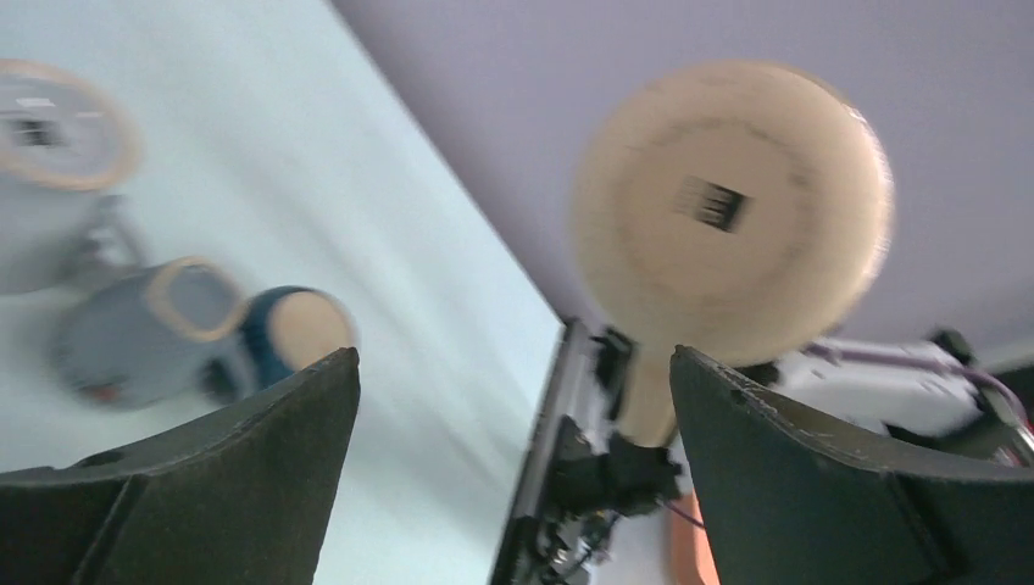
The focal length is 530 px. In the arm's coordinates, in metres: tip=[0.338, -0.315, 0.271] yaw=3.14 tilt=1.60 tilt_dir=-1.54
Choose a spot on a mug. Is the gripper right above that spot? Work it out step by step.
Mug: pixel (145, 340)
Going straight down, the gripper lands at: (121, 546)
Gap right in the picture ≈ -0.052 m (measured parallel to the ground, though from here the point appears right of the landing spot)
Gap up in the picture ≈ 0.065 m
Picture right, in the arm's axes = (cos(yaw), sin(yaw)) = (cos(3.14), sin(3.14)) = (-1.000, 0.002)
Picture up, in the arm's axes = (-sin(yaw), cos(yaw)) = (-0.002, -1.000)
Move = gap right × picture right + gap up × picture up = -0.052 × (-1.000, 0.002) + 0.065 × (-0.002, -1.000) = (0.052, -0.065) m
New position = tip + move = (0.338, -0.315) + (0.052, -0.065) = (0.390, -0.380) m
Distance to move = √(0.052² + (-0.065)²) = 0.083 m
Lined up (within 0.02 m)? 0.083 ≥ 0.02, so no
